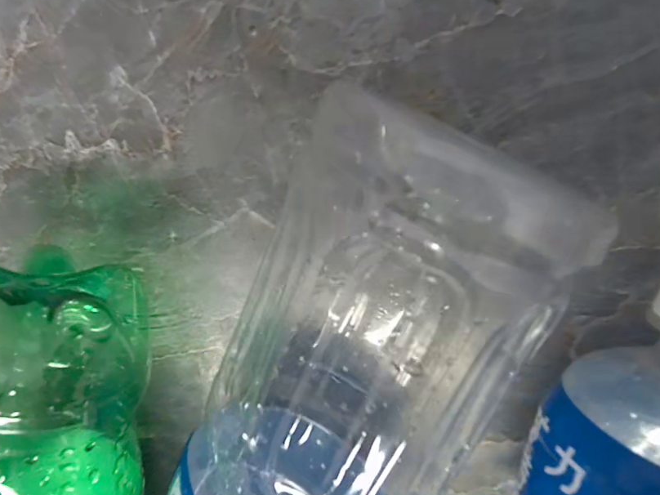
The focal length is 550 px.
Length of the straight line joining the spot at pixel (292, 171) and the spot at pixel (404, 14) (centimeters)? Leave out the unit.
4.8
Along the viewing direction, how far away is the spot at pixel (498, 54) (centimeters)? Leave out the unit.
14.9
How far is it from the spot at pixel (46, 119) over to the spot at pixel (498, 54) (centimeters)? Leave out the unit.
13.3
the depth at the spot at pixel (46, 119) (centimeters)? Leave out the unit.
16.9
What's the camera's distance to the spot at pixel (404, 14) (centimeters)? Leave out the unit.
15.0
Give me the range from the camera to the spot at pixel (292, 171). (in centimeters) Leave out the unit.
16.2
